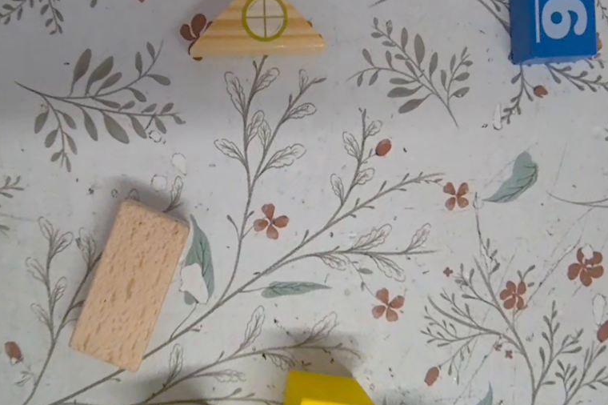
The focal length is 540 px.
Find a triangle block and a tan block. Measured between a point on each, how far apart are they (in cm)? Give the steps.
Triangle block: at (258, 21), depth: about 21.8 cm
Tan block: at (130, 283), depth: about 21.7 cm
Gap in the image plane: about 11.1 cm
Depth gap = 21.8 - 21.7 = 0.1 cm
Distance = sqrt(gap in the image plane^2 + depth gap^2) = sqrt(11.1^2 + 0.1^2) = 11.1 cm
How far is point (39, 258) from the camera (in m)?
0.228
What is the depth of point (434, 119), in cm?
23.9
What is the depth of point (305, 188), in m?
0.236
